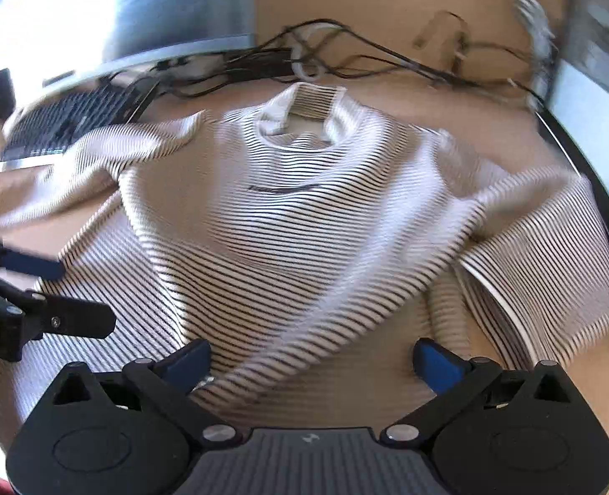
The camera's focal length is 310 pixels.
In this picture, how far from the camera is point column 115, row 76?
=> About 16.2 inches.
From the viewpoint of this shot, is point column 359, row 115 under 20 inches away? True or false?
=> true
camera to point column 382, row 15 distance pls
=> Approximately 13.6 inches.
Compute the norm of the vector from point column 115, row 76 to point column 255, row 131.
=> I get 14.1 inches.
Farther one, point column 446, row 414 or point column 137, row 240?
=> Point column 137, row 240 is farther.
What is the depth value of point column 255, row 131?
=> I'd say 11.7 inches.
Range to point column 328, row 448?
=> That's 2.0 inches.
